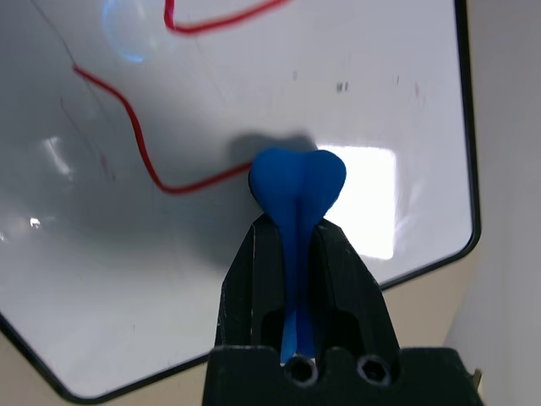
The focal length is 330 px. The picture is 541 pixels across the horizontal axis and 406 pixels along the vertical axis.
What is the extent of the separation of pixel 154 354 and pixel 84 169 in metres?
0.089

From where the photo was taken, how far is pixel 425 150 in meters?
0.144

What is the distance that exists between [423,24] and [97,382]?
199mm

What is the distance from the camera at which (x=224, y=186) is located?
12.8cm

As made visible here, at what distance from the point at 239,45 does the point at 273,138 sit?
3.4 centimetres

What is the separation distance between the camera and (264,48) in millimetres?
113

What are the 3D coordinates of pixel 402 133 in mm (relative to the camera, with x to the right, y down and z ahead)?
(56, -29, 136)

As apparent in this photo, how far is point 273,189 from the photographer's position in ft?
0.363

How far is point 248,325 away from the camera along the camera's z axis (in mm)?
76

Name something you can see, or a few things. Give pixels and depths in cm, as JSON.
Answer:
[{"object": "blue eraser", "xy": [295, 189], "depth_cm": 11.2}]

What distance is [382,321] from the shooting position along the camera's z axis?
78mm

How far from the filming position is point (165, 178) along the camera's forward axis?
0.402 ft

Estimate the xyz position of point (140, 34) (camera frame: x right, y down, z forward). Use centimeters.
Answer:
(-4.0, -5.4, 10.5)

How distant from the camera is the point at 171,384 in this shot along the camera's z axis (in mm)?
164
